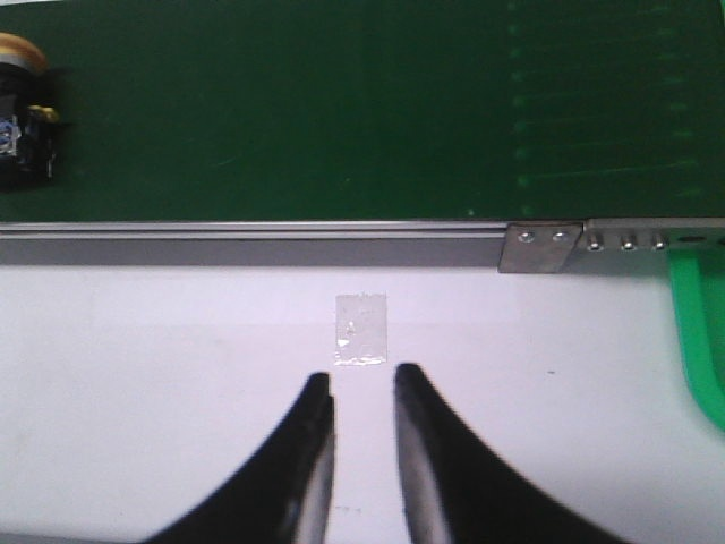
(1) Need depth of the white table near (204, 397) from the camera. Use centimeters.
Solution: 32.5 centimeters.
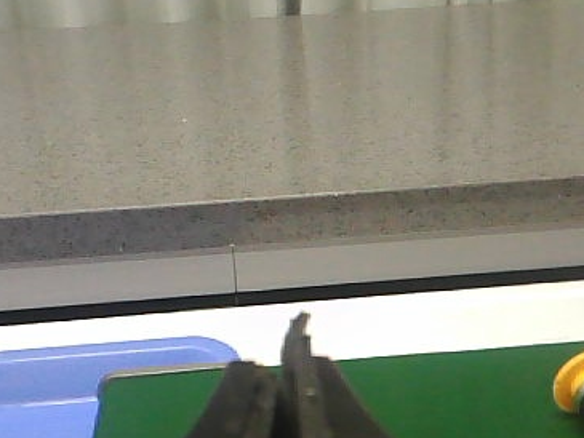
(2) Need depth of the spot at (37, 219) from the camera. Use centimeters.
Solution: 57.8 centimeters.
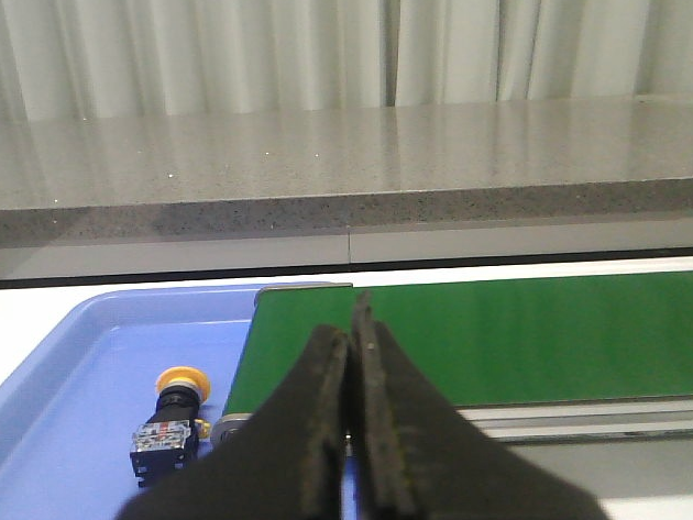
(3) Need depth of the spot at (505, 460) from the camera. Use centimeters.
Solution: 6.9 centimeters.
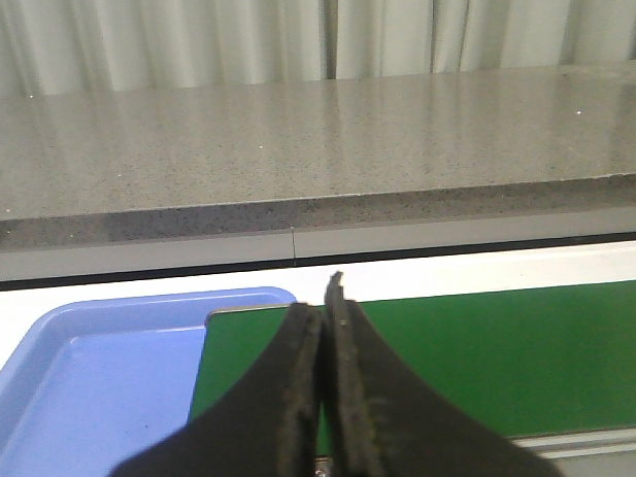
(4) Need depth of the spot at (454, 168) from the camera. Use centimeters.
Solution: 63.9 centimeters.
